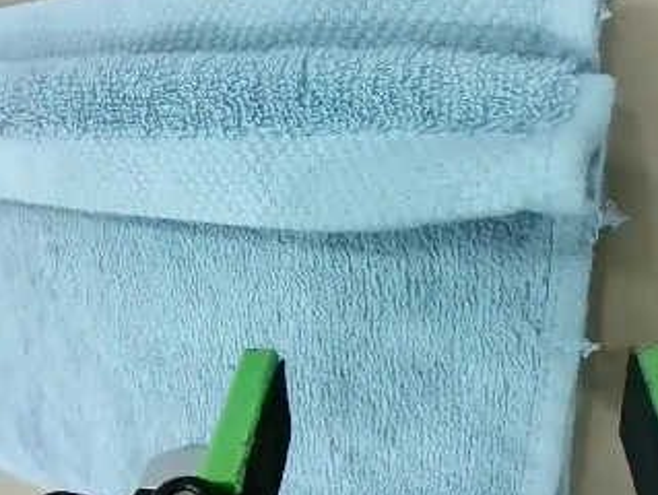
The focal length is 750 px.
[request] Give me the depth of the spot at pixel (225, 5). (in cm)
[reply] 16
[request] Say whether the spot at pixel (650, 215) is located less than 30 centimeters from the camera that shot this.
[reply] Yep
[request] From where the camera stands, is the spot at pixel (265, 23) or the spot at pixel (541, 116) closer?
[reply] spot at pixel (541, 116)
